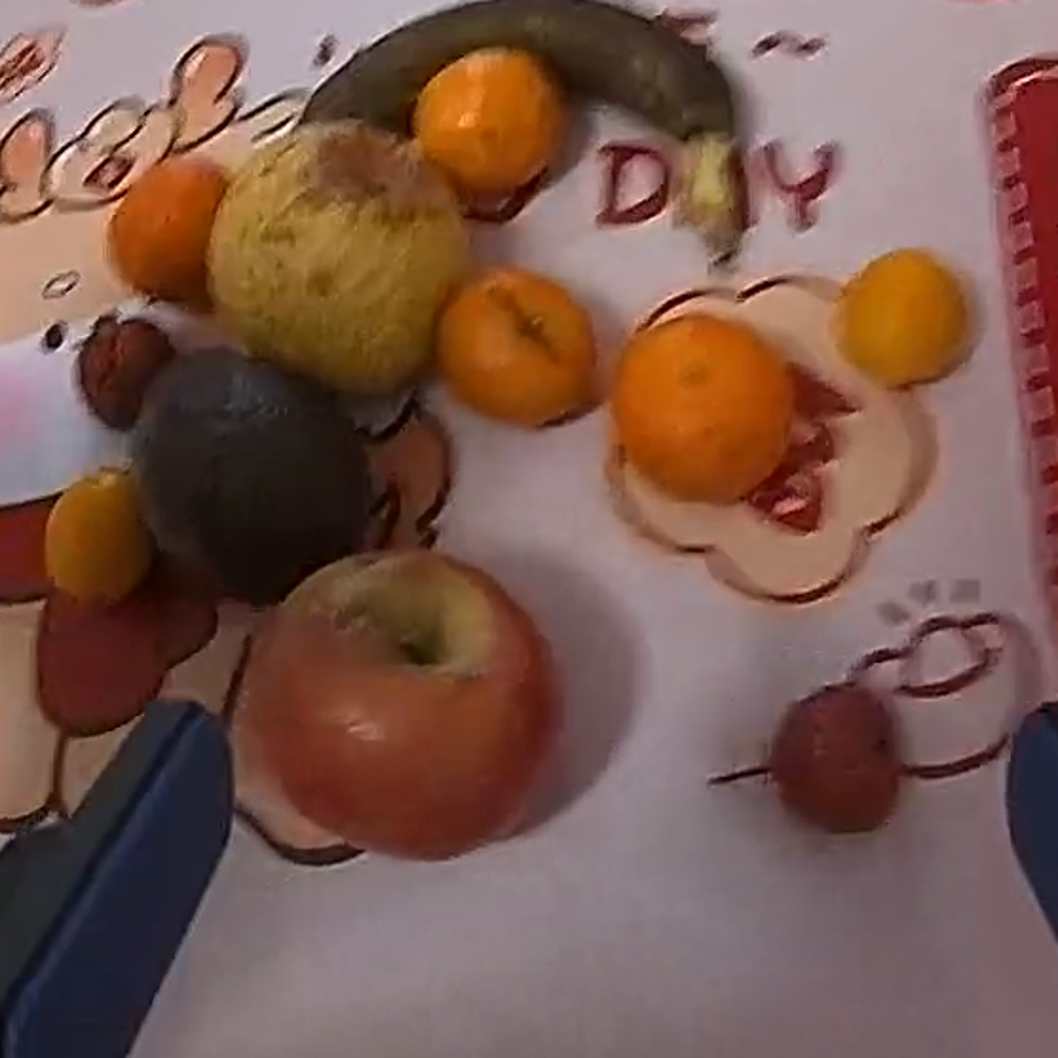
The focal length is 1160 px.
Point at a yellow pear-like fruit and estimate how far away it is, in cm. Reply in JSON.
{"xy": [337, 255], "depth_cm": 26.9}
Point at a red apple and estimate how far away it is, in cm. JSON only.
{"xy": [409, 707], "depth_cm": 21.9}
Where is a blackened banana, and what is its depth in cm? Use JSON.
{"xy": [559, 54], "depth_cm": 33.3}
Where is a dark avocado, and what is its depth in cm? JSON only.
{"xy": [249, 472], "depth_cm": 25.7}
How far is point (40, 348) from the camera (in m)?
0.335
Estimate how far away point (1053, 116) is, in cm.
33.6
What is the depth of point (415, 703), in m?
0.219
